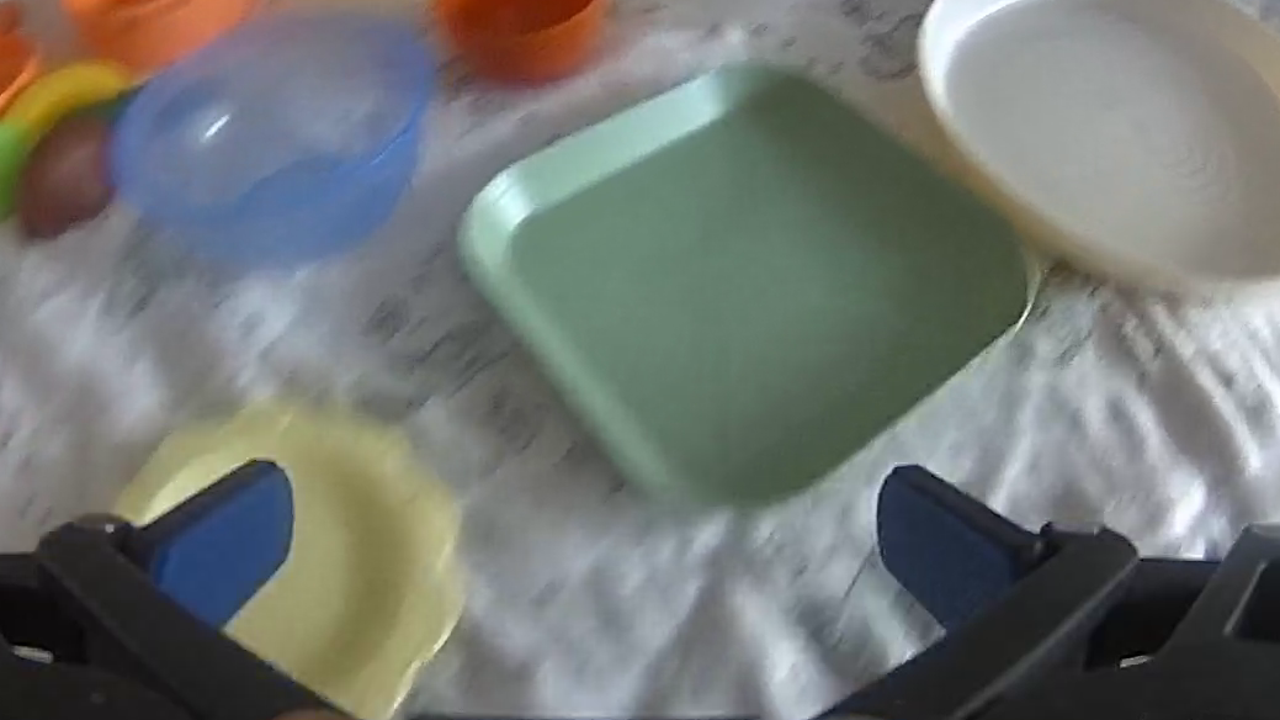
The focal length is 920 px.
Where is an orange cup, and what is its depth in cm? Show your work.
Pixel: (521, 6)
Endpoints: (432, 20), (608, 7)
Size in pixels = √((608 − 432)² + (20 − 7)²) = 176 px
Real size ≈ 6.5 cm
Depth = focal length × real size ÷ size in pixels = 920 × 6.5 ÷ 176 = 34.0 cm
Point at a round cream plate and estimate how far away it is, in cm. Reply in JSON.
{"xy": [1140, 117], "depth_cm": 30.7}
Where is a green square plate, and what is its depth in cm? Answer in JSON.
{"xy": [752, 278], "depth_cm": 27.4}
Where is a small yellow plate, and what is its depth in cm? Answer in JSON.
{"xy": [336, 555], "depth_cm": 22.0}
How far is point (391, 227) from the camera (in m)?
0.30
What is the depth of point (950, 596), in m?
0.11
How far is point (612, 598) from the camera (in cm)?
21.0
